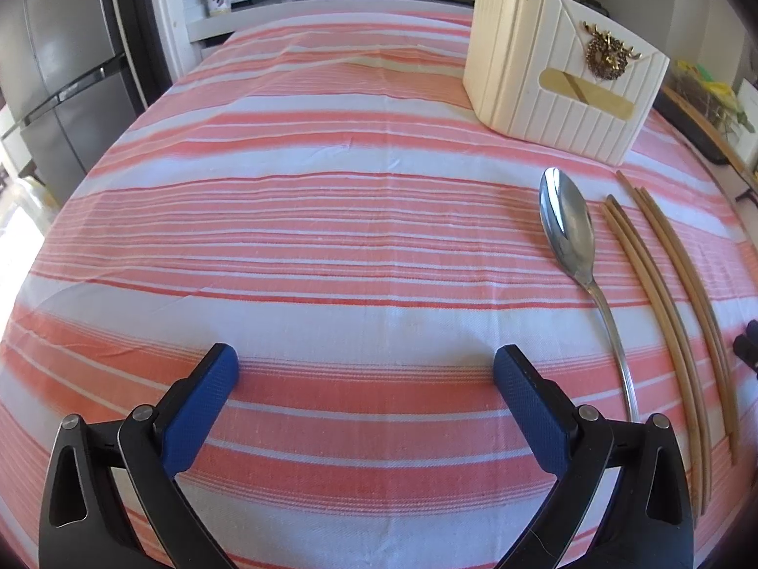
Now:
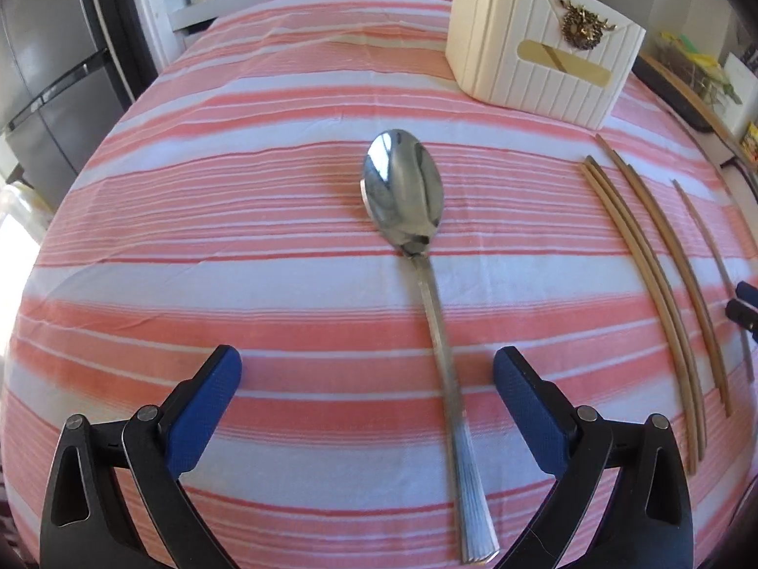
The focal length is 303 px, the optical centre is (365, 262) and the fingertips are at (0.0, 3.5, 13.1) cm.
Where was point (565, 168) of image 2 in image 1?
[585, 209]
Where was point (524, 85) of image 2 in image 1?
[545, 117]
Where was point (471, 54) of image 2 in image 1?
[490, 82]
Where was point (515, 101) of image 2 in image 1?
[535, 134]
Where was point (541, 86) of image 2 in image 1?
[563, 118]
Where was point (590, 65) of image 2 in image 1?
[613, 96]
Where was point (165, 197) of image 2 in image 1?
[161, 219]
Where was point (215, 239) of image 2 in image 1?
[207, 272]
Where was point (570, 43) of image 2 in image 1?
[594, 72]
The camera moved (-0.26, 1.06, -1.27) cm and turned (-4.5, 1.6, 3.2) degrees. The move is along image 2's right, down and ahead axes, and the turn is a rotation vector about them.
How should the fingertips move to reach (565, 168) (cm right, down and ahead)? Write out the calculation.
Match in image 1: (585, 209)
Lens distortion: too large to triangulate
Depth ≈ 17.2 cm
Right of the camera ≈ 14.1 cm
Down from the camera ≈ -6.6 cm
From the fingertips = (right, down, depth) − fingertips = (14.1, -6.6, 17.2) − (0.0, 3.5, 13.1) = (14.1, -10.1, 4.1) cm
Would the fingertips close on that exact spot? no
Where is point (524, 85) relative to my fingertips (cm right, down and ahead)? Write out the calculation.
Match in image 1: (545, 117)
Lens distortion: too large to triangulate
Depth ≈ 18.7 cm
Right of the camera ≈ 12.7 cm
Down from the camera ≈ -14.1 cm
From the fingertips = (right, down, depth) − fingertips = (12.7, -14.1, 18.7) − (0.0, 3.5, 13.1) = (12.7, -17.6, 5.6) cm
Would the fingertips close on that exact spot? no
